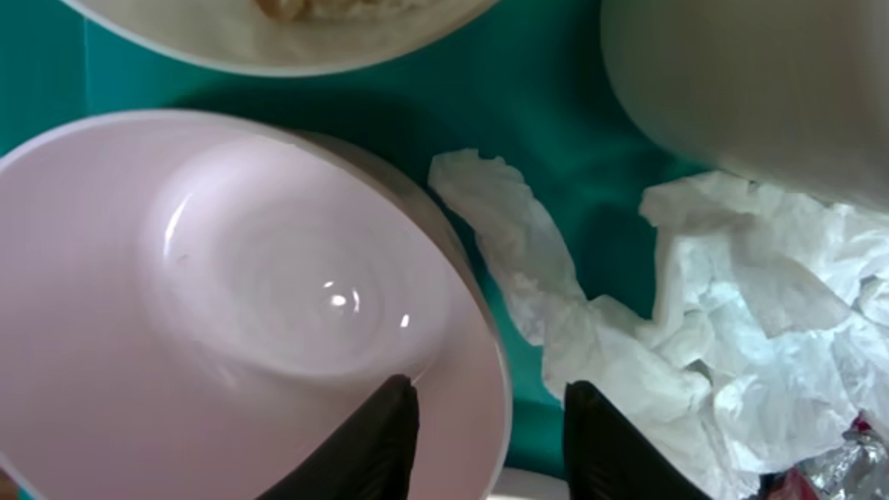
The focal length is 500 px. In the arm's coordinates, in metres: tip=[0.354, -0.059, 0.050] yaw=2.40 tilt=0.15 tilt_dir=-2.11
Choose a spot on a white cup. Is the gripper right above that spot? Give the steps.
White cup: pixel (797, 72)
Spot straight below the gripper: (493, 290)
Error right in the picture ≈ 0.040 m
Error up in the picture ≈ 0.061 m
Picture right, in the arm's axes = (cos(yaw), sin(yaw)) = (cos(2.40), sin(2.40)) = (-0.737, 0.675)
Picture up, in the arm's axes = (-sin(yaw), cos(yaw)) = (-0.675, -0.737)
Move = error right × picture right + error up × picture up = 0.040 × (-0.737, 0.675) + 0.061 × (-0.675, -0.737) = (-0.071, -0.018) m
New position = tip + move = (0.354, -0.059) + (-0.071, -0.018) = (0.283, -0.077) m
Distance to move = √((-0.071)² + (-0.018)²) = 0.073 m
Lined up (within 0.02 m)? 0.073 ≥ 0.02, so no
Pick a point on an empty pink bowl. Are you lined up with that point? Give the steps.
Empty pink bowl: pixel (230, 301)
Spot straight below the gripper: (493, 290)
Error right in the picture ≈ -0.075 m
Error up in the picture ≈ -0.004 m
Picture right, in the arm's axes = (cos(yaw), sin(yaw)) = (cos(2.40), sin(2.40)) = (-0.737, 0.675)
Picture up, in the arm's axes = (-sin(yaw), cos(yaw)) = (-0.675, -0.737)
Move = error right × picture right + error up × picture up = -0.075 × (-0.737, 0.675) + (-0.004) × (-0.675, -0.737) = (0.058, -0.048) m
New position = tip + move = (0.354, -0.059) + (0.058, -0.048) = (0.412, -0.107) m
Distance to move = √(0.058² + (-0.048)²) = 0.075 m
Lined up (within 0.02 m)? 0.075 ≥ 0.02, so no
